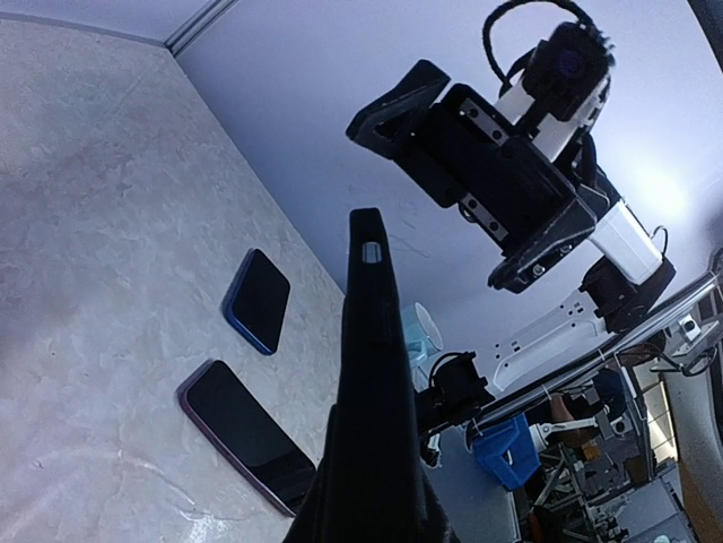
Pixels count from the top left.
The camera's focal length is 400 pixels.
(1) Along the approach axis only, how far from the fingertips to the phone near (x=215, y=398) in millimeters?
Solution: 166
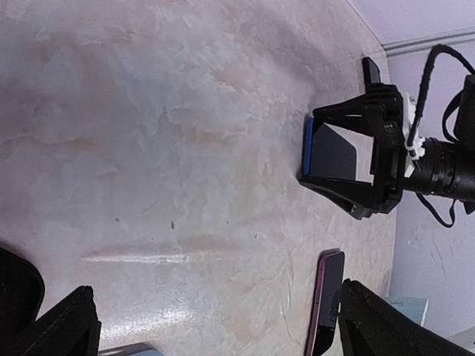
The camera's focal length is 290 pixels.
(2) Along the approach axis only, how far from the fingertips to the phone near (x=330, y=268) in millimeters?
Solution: 171
